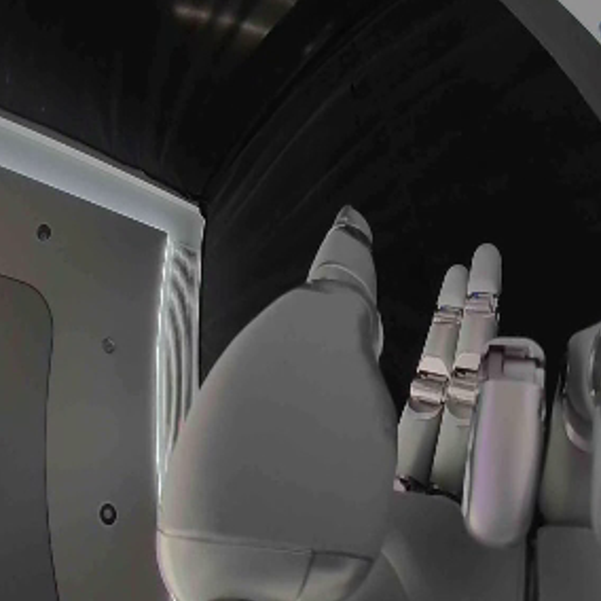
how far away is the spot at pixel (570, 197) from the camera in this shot 31.2 cm
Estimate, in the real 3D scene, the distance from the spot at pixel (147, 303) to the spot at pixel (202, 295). 25.8 cm
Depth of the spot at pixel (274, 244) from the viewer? 91.4 cm
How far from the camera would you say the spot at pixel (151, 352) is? 121.1 cm
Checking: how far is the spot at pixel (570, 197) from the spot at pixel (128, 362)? 146.6 cm
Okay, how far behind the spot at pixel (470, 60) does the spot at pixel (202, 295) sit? 84.5 cm
